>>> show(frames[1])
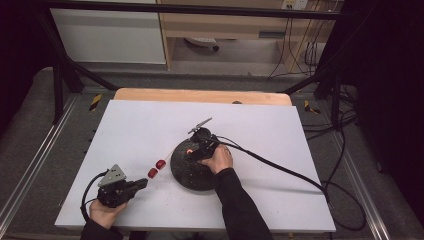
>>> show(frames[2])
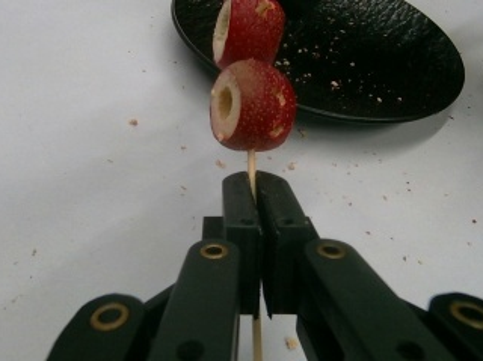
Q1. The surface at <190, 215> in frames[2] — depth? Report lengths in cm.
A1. Looks like 14.9 centimeters.

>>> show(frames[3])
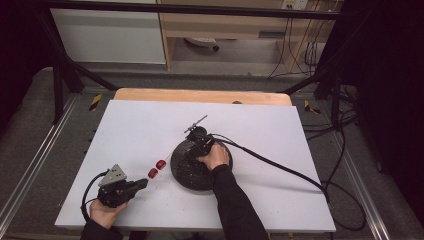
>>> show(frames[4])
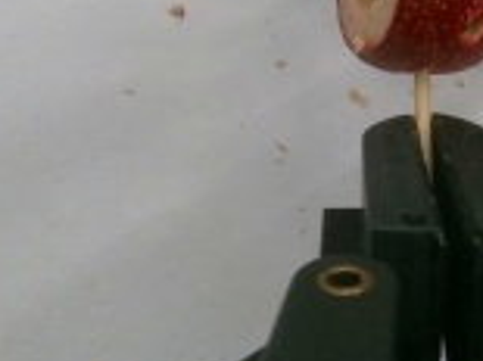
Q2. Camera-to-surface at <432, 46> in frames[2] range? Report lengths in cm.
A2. The camera is 25.6 centimeters from the surface at <432, 46> in frames[2].

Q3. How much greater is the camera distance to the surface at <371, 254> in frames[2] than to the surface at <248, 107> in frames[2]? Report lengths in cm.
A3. It's 7.3 centimeters deeper.

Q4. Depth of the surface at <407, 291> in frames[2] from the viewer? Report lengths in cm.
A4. Its depth is about 14.8 centimeters.

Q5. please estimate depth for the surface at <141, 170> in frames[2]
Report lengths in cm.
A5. Estimated at 15.9 centimeters.

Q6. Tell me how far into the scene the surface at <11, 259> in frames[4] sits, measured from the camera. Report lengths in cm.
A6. 14.4 centimeters, roughly.

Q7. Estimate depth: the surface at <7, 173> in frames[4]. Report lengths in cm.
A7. I'd say 15.6 centimeters.

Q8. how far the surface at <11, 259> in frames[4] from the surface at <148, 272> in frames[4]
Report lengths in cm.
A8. Close to 2.7 centimeters.

